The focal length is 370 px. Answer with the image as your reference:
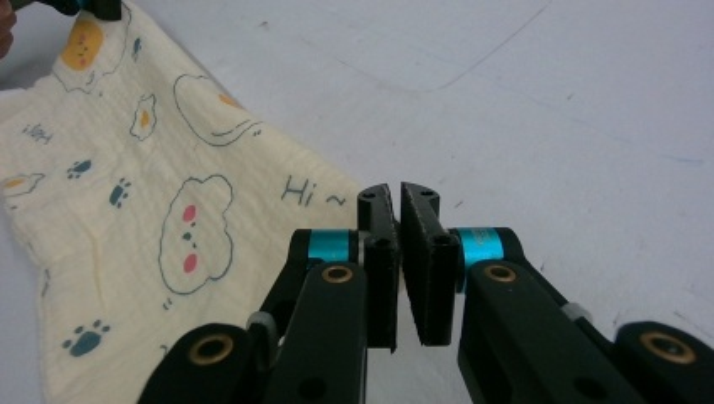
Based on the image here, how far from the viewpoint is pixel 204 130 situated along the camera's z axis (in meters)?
0.206

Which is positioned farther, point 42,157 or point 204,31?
point 204,31

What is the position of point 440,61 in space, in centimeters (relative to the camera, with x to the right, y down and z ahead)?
(5.1, -8.5, 22.1)

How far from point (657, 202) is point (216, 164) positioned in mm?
203

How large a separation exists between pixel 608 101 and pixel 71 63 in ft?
1.234

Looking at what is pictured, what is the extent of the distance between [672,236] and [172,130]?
0.823ft

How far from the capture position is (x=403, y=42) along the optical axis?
0.785 ft

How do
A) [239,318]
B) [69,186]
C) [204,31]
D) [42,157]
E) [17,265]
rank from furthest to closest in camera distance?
[204,31] → [42,157] → [69,186] → [17,265] → [239,318]

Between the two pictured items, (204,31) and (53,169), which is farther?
(204,31)

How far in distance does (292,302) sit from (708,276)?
14.7cm

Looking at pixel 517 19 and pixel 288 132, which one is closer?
pixel 288 132

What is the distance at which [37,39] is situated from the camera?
355 mm

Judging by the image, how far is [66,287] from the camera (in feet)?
0.578

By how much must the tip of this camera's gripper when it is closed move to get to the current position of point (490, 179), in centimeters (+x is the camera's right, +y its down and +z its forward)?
(5.3, -1.7, 5.5)

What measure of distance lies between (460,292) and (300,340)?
0.041 meters

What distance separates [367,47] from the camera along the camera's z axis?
0.799 feet

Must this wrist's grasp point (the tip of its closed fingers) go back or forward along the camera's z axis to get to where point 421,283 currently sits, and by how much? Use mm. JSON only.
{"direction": "back", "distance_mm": 29}

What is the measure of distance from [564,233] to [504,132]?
6.0cm

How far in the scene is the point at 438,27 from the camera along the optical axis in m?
0.242

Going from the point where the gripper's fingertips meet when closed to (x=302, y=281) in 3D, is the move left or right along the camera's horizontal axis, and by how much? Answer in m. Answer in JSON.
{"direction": "left", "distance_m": 0.020}

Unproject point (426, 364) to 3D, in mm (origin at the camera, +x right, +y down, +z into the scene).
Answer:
(25, 57, 128)

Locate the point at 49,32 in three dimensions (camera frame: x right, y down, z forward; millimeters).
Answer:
(-302, -166, 359)

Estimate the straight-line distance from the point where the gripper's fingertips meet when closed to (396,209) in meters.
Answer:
0.055

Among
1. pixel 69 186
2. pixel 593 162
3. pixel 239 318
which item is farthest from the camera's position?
pixel 69 186

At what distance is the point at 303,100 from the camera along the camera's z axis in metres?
0.224

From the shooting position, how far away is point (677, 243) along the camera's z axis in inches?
5.37

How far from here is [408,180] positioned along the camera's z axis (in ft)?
0.574
